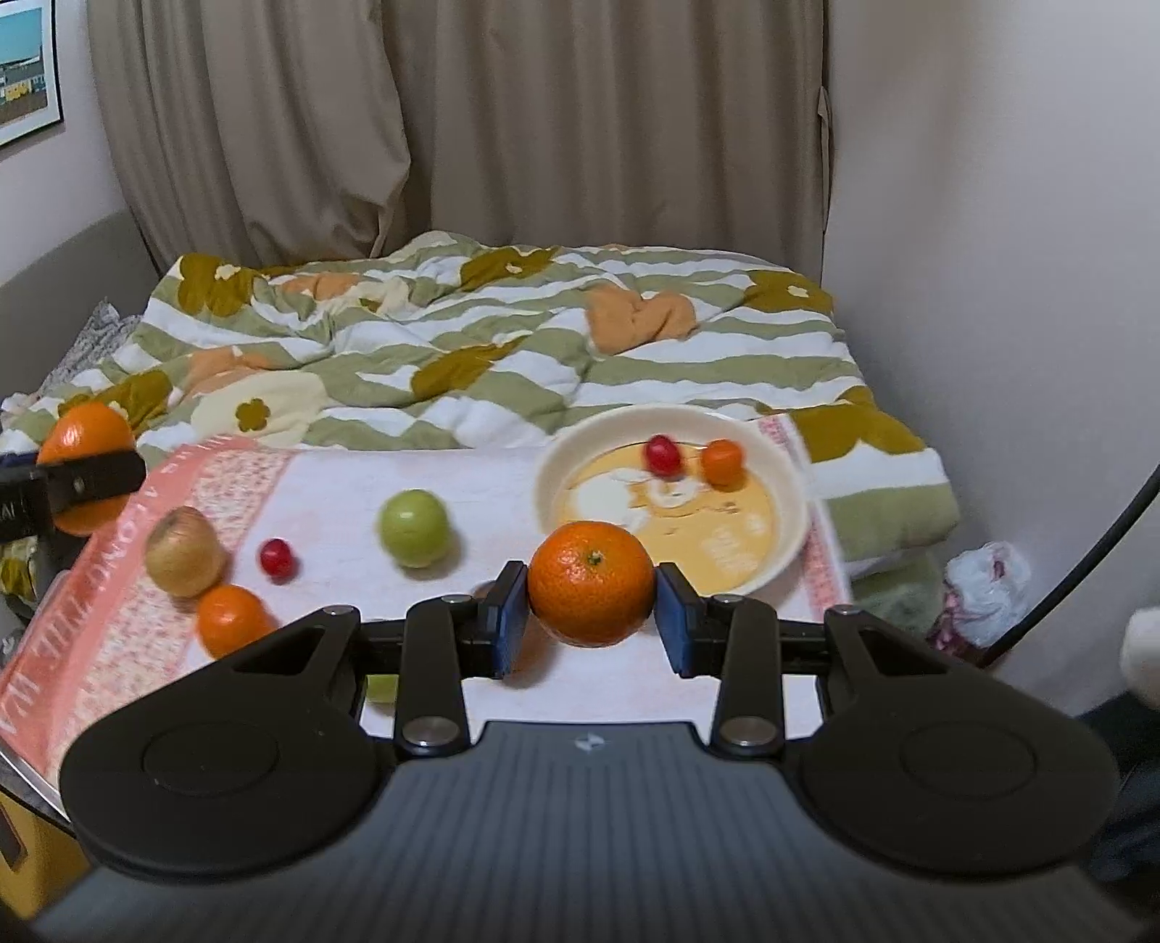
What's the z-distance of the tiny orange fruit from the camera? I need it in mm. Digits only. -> 405
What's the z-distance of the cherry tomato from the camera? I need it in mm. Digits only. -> 357
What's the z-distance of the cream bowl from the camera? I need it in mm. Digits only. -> 382
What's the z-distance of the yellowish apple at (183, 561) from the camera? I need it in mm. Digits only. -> 319
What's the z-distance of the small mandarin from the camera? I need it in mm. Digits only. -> 125
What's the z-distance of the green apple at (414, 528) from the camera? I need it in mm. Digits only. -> 353
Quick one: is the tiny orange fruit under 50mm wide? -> Yes
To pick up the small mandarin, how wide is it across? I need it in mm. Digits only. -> 32
